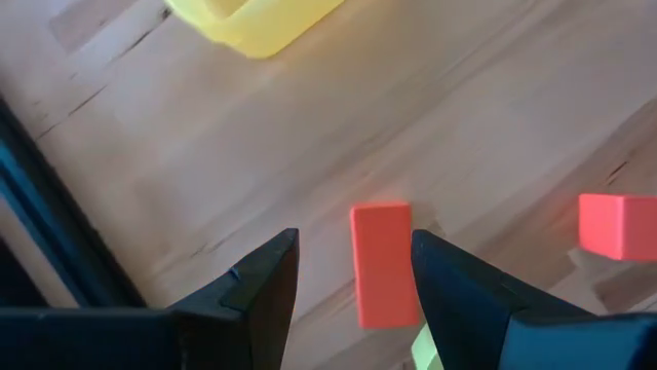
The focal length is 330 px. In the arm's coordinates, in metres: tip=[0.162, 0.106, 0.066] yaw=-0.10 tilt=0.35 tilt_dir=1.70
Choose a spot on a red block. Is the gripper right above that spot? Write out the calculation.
Red block: pixel (617, 216)
Going straight down, the gripper lands at: (361, 225)
Gap right in the picture: about 0.120 m
Gap up in the picture: about 0.004 m
Picture right, in the arm's axes = (cos(yaw), sin(yaw)) = (cos(-0.10), sin(-0.10)) = (0.995, -0.100)
Picture up, in the arm's axes = (-sin(yaw), cos(yaw)) = (0.100, 0.995)
Move = gap right * picture right + gap up * picture up = 0.120 * (0.995, -0.100) + 0.004 * (0.100, 0.995) = (0.120, -0.008) m
Goal = tip + move = (0.162, 0.106) + (0.120, -0.008) = (0.282, 0.098) m
Distance to move = sqrt(0.120^2 + (-0.008)^2) = 0.120 m
Lined up (within 0.02 m)? 0.120 >= 0.02, so no
